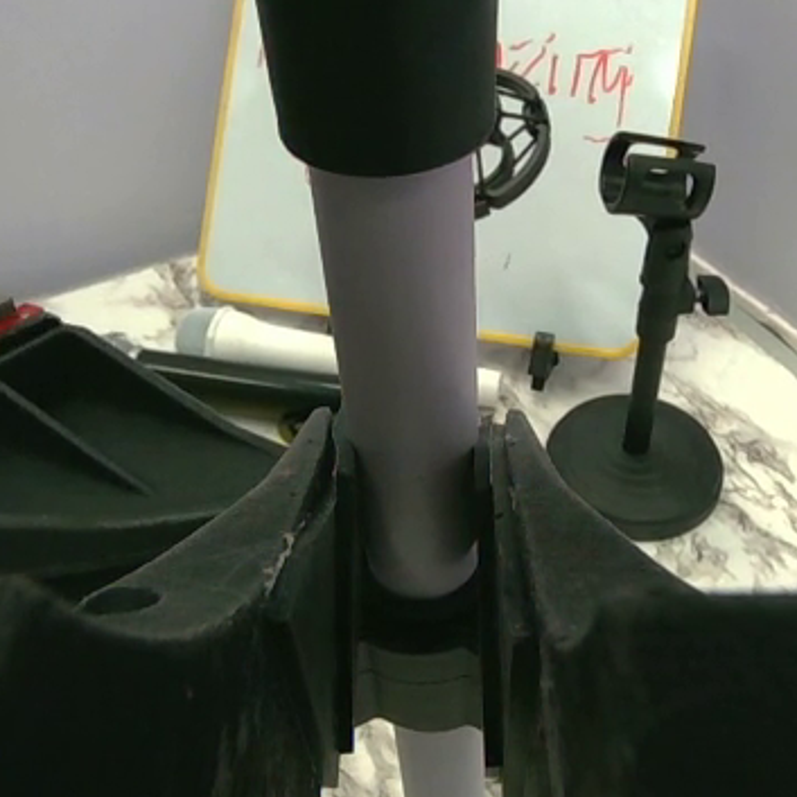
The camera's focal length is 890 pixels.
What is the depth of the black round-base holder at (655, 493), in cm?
58.1
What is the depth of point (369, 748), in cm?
43.2
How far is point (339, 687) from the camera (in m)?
0.119
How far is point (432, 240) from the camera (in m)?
0.099
